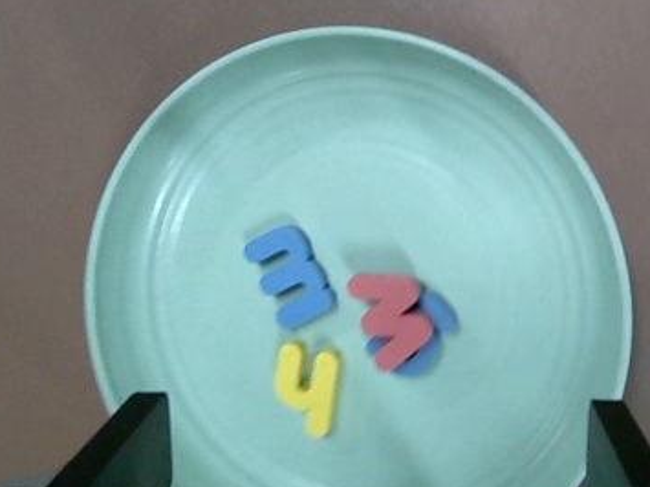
left/right shift for the green plate at (379, 140) (m; count right as positive) ... -0.007
gripper-frame vertical shift to the green plate at (379, 140) (m; count down as positive) ... -0.062
